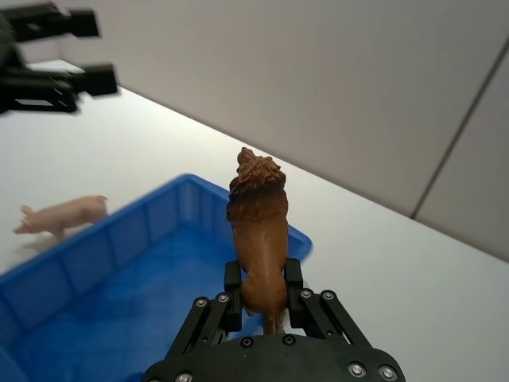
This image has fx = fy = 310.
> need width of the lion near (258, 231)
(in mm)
~28mm.
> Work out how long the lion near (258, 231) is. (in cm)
~7.9cm.
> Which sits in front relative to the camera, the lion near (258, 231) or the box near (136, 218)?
The lion.
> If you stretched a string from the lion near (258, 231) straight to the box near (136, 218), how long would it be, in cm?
~21.3cm.
